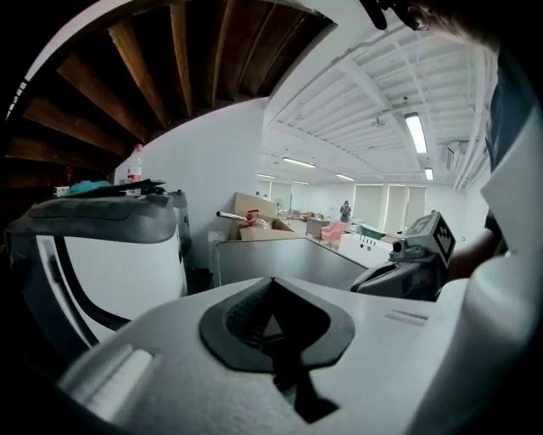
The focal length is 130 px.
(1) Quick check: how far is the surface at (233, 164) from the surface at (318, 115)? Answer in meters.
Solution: 1.76 m
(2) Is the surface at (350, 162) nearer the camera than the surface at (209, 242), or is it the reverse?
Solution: the surface at (209, 242)
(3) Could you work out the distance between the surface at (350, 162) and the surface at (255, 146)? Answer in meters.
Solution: 3.93 m
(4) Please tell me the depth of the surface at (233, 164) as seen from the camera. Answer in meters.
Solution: 1.52 m
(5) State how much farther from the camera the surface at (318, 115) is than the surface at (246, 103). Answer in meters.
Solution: 0.45 m
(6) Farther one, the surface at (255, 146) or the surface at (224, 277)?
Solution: the surface at (255, 146)
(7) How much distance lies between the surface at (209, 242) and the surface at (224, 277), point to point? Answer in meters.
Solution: 0.83 m
